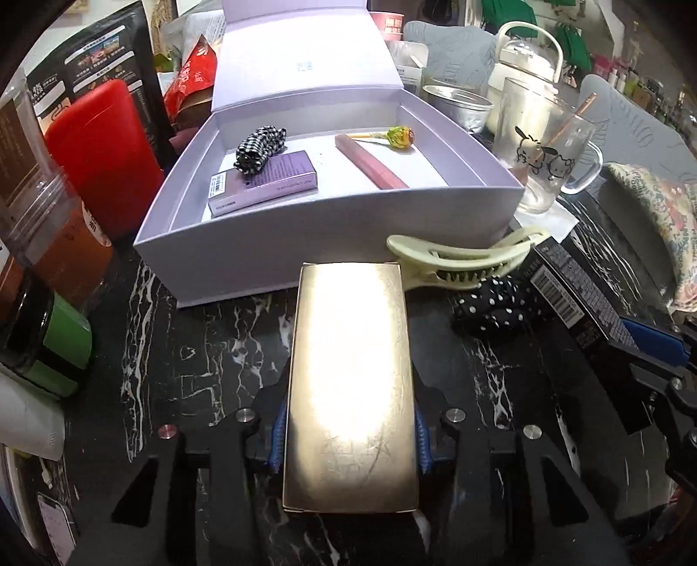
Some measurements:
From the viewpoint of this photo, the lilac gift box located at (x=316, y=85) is 0.23 m away.
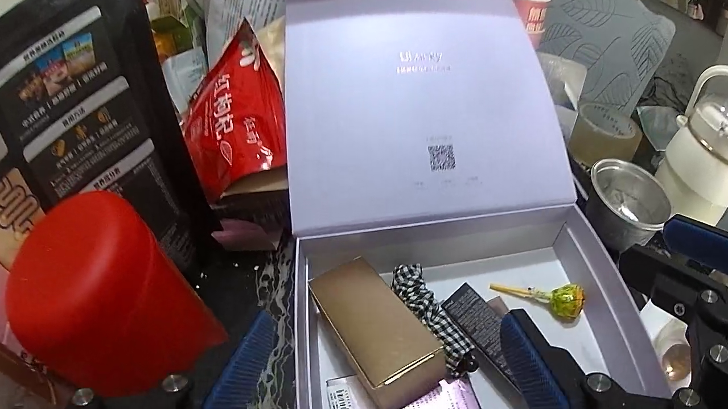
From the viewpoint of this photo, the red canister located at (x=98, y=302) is 0.11 m away.
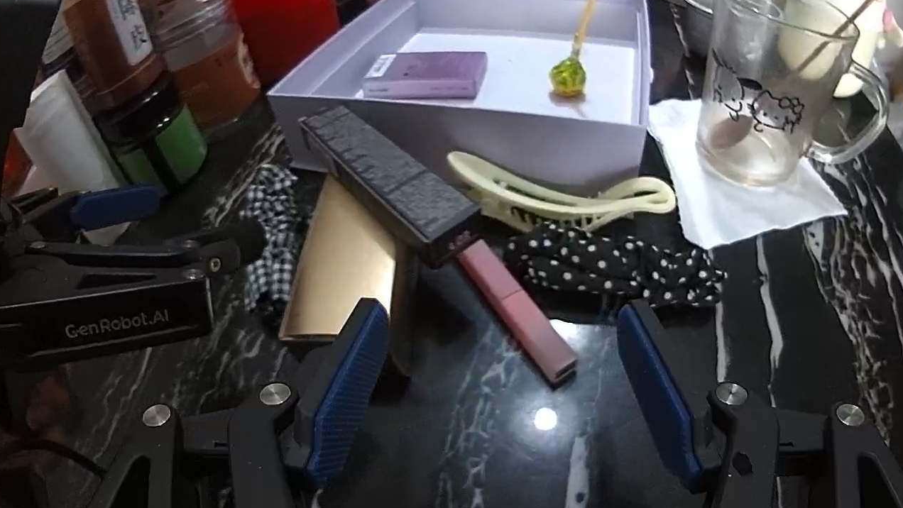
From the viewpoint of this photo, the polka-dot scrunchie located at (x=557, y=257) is 0.18 m away.
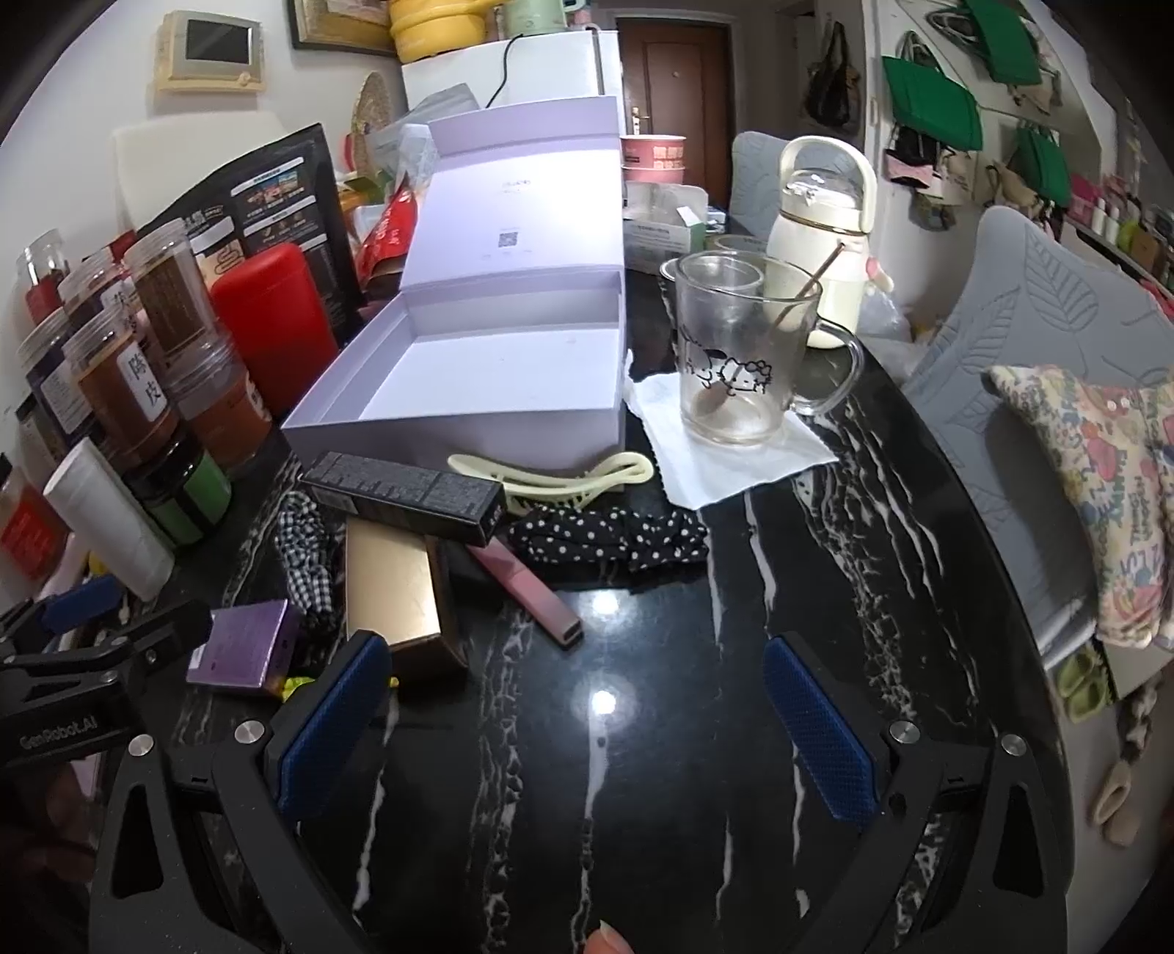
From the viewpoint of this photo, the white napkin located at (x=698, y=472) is 0.27 m away.
